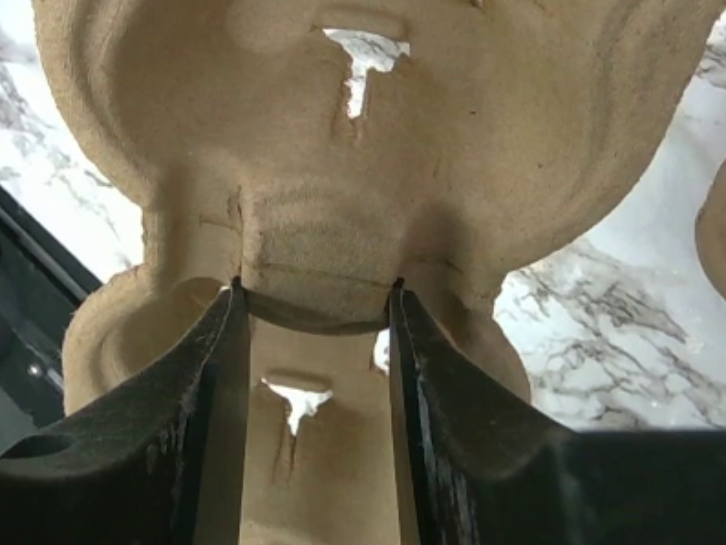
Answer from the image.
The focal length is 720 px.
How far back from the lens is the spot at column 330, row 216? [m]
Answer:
0.133 m.
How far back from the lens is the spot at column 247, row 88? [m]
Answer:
0.137 m.
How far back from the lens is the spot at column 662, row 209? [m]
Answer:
0.320 m.
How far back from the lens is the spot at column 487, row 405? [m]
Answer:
0.087 m.
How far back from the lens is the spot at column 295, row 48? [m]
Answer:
0.139 m.
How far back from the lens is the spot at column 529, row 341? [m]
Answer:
0.365 m.
